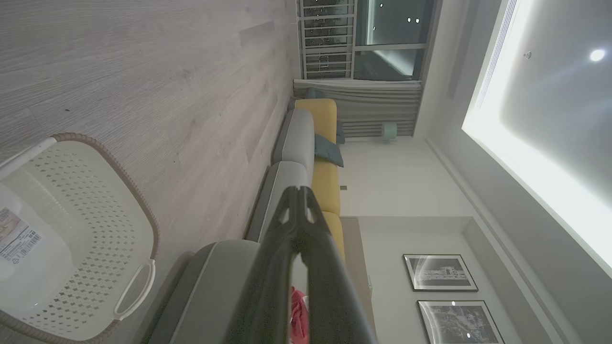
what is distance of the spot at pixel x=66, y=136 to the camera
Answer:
0.31 m
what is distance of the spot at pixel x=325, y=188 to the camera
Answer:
2.70 m
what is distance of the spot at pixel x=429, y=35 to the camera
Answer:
3.92 m
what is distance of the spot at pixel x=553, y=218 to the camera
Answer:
1.93 m
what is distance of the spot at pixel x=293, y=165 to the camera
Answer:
2.05 m
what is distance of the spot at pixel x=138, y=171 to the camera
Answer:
0.63 m
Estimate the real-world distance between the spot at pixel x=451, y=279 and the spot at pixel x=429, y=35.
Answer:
3.83 m
